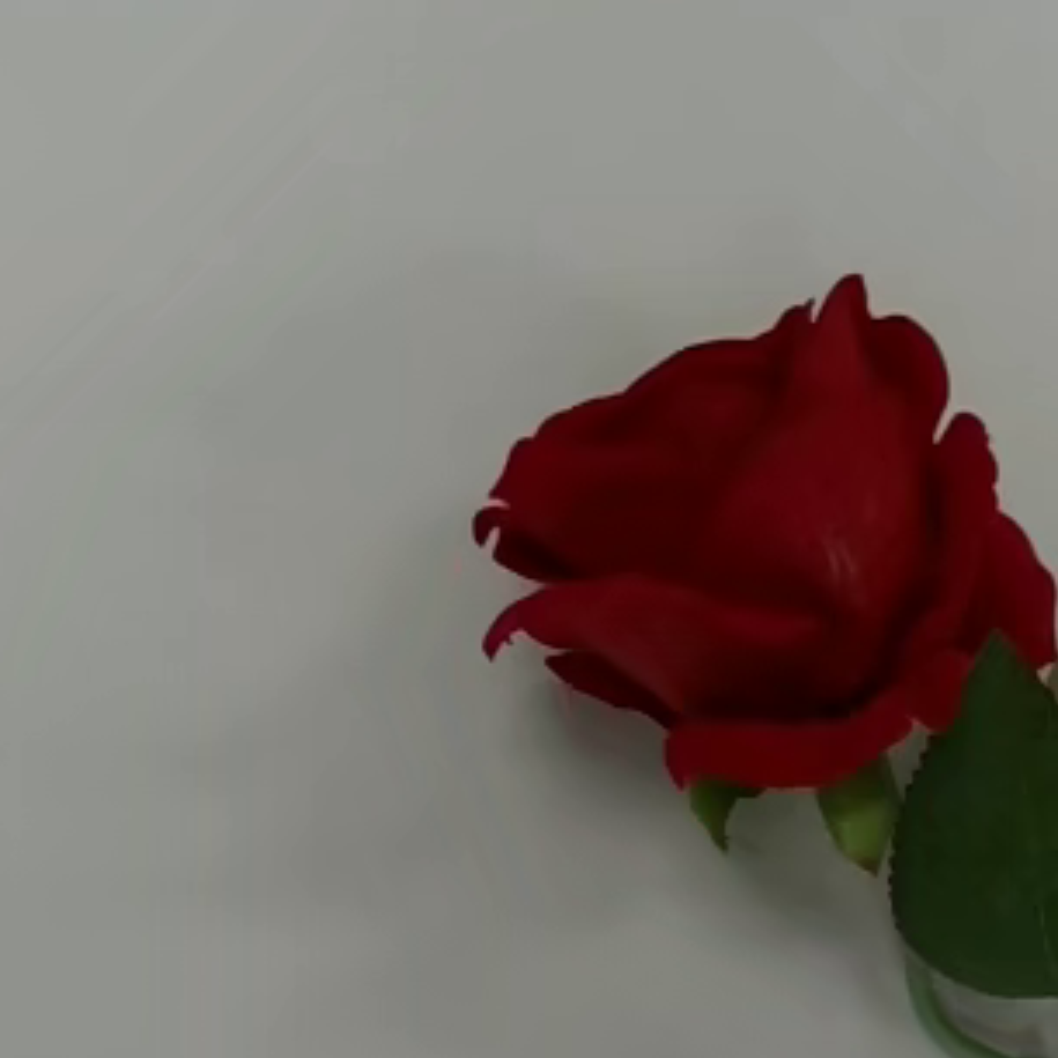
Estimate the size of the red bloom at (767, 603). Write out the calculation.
True size ≈ 6.6 cm
Endpoints: (652, 374), (851, 771)
Apparent size = √((851 - 652)² + (771 - 374)²) = 444 px
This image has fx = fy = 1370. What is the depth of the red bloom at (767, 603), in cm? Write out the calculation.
Depth = focal length · true size / apparent size = 1370 · 6.6 / 444 = 20.4 cm
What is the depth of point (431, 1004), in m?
0.23
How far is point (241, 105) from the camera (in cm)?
25.6
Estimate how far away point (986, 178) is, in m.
0.28
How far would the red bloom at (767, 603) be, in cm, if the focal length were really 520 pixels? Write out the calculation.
Depth = focal length · true size / apparent size = 520 · 6.6 / 444 = 7.7 cm
